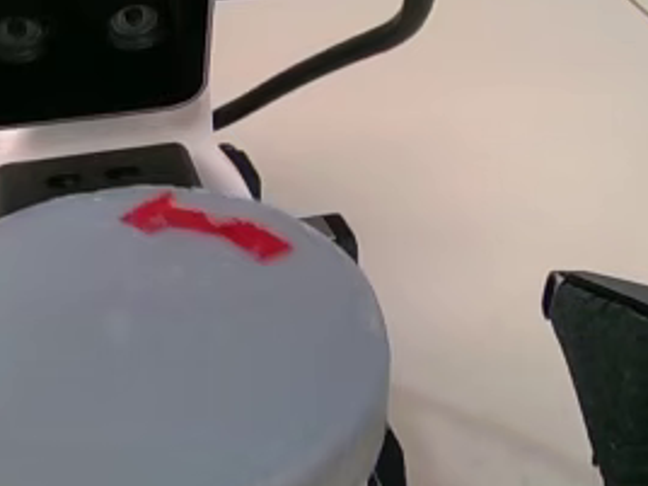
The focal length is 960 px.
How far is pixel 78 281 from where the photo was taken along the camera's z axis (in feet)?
0.31

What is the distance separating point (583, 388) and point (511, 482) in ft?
0.67

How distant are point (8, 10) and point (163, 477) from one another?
0.09 metres

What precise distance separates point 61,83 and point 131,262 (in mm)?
63

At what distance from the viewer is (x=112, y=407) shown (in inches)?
3.19

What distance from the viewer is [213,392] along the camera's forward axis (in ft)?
0.27

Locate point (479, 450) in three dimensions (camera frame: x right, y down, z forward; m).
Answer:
(0.046, 0.063, 0.304)

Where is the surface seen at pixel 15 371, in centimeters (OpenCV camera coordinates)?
(-2.8, 1.2, 8.4)

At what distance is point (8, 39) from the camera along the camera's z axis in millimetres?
138

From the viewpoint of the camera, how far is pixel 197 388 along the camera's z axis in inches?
3.27

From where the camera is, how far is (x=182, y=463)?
0.252 ft

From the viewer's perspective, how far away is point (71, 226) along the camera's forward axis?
0.10 m

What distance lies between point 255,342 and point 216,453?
1.3 centimetres

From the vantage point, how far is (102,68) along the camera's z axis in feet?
0.49

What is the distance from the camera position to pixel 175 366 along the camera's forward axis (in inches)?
3.35

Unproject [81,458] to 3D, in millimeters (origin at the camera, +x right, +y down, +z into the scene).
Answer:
(-20, 18, 77)
